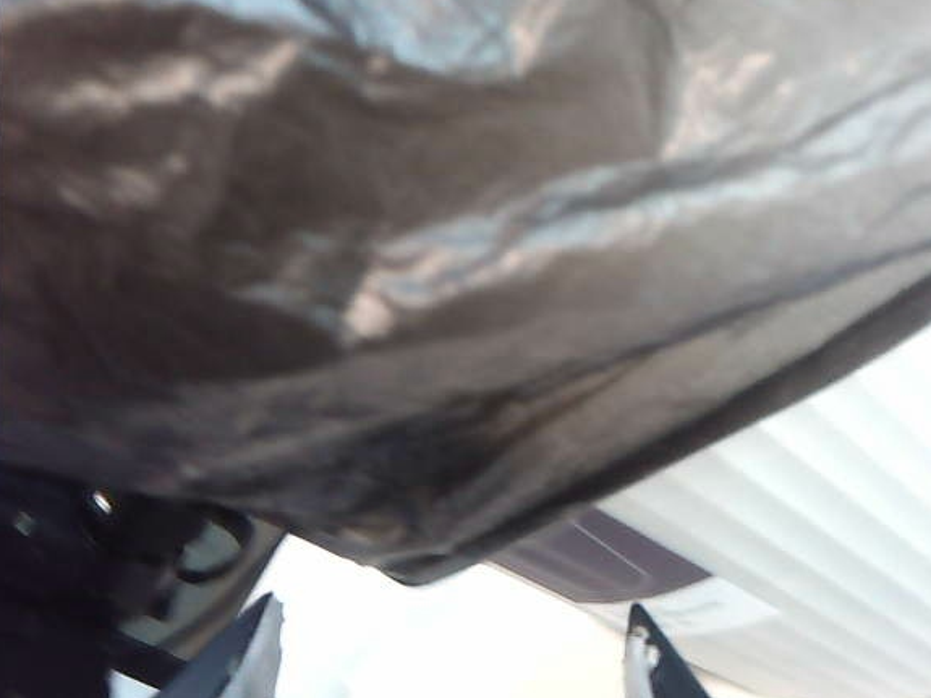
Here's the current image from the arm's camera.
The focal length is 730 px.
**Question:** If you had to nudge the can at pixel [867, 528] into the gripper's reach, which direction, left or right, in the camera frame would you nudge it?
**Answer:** left

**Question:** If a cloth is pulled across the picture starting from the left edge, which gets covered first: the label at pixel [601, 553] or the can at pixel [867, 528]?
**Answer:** the label

